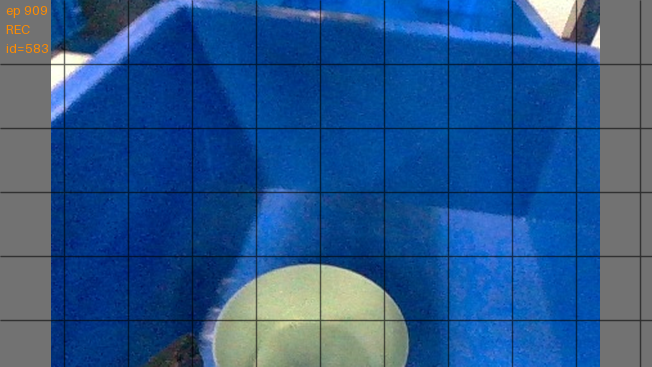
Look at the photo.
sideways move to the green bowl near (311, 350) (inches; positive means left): 2.1
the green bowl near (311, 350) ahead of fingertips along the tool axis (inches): 8.1
